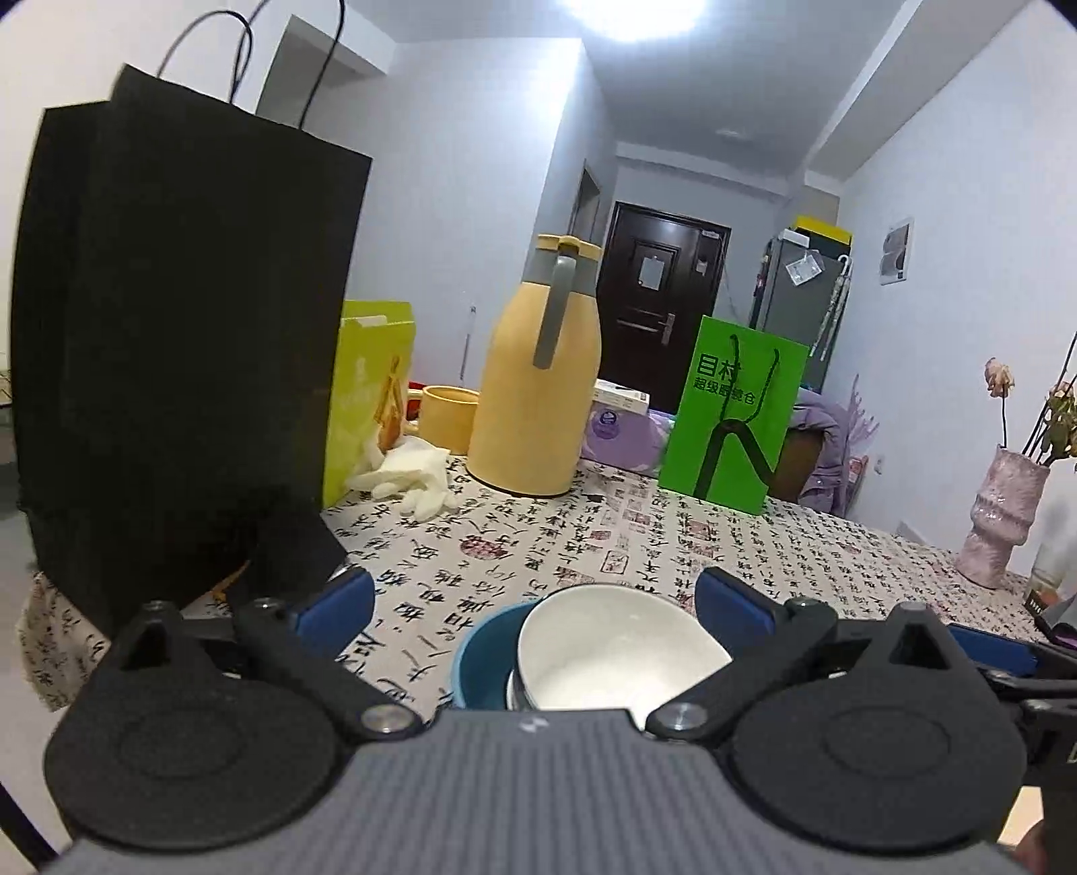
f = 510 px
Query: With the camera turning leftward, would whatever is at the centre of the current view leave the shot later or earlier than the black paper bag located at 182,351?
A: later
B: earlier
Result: B
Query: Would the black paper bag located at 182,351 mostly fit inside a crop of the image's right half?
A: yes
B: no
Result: B
